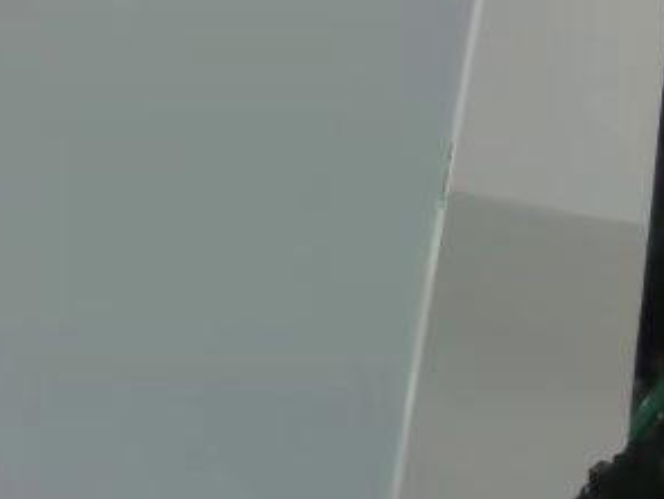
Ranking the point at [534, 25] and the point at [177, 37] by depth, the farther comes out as the point at [534, 25].
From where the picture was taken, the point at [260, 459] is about 865 millimeters away.
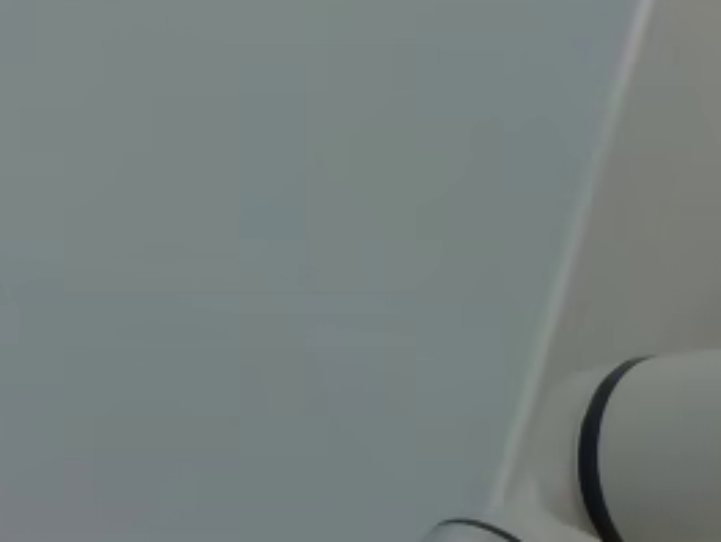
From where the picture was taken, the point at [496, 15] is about 941 millimeters away.
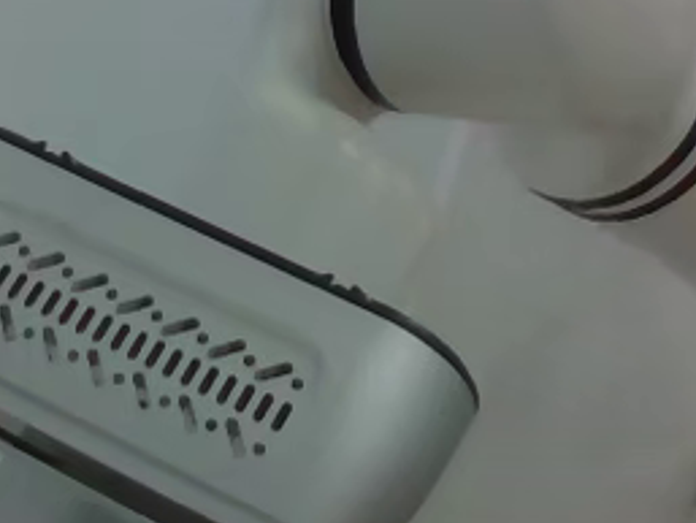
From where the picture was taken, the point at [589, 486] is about 2024 millimeters away.
